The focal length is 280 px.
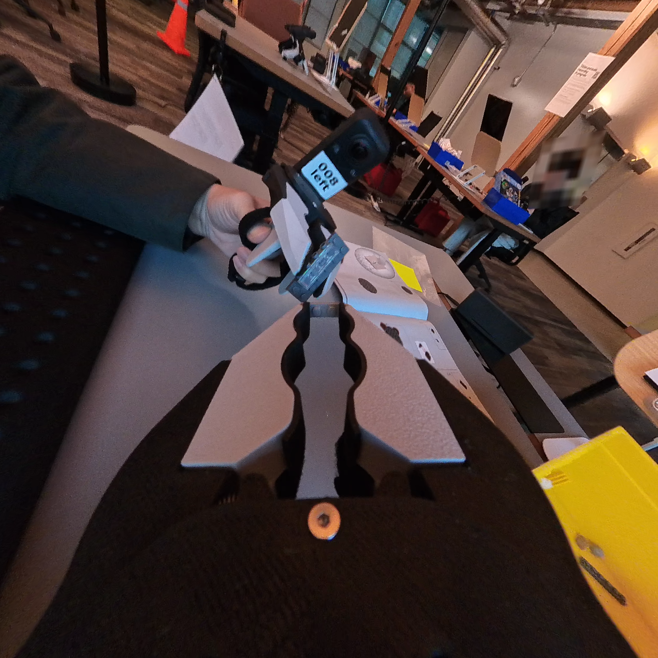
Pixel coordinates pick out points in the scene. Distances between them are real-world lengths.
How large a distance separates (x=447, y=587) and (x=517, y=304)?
12.896 ft

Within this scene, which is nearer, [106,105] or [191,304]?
[191,304]

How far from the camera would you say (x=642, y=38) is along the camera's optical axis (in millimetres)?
2228

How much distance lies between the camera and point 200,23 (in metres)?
1.07

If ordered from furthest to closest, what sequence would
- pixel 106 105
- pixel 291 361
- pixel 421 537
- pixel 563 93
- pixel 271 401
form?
pixel 563 93
pixel 106 105
pixel 291 361
pixel 271 401
pixel 421 537

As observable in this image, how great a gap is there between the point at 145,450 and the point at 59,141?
313 millimetres

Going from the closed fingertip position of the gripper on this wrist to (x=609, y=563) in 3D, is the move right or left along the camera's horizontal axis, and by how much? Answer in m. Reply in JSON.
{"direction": "right", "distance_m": 0.299}

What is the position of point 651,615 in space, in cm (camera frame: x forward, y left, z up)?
(26.9, -31.4, -27.9)

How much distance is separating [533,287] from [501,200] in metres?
2.97

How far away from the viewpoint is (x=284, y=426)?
72mm

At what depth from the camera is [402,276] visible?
555mm

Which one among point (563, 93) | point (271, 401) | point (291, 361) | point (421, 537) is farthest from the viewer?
point (563, 93)

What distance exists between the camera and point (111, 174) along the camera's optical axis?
0.801 ft

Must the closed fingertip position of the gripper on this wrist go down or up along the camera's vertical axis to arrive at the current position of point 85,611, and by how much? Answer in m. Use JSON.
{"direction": "down", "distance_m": 0.057}

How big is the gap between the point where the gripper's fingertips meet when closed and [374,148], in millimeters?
180

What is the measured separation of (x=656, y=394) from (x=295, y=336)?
1.383 ft

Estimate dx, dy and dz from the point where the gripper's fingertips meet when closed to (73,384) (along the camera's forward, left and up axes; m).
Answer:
(0.026, 0.164, -0.049)

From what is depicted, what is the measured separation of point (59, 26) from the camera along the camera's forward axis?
240.0 cm

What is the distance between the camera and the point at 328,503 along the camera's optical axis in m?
0.05

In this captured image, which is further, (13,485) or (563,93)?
(563,93)

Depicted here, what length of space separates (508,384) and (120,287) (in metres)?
0.55

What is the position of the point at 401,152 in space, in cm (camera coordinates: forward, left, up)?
(302.6, -79.8, 193.3)

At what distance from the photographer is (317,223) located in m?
0.26

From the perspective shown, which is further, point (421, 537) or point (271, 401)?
point (271, 401)

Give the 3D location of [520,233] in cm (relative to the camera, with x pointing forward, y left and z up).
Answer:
(214.4, -148.9, 74.1)

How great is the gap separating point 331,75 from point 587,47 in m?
5.33

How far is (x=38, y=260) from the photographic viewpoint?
21.3 cm
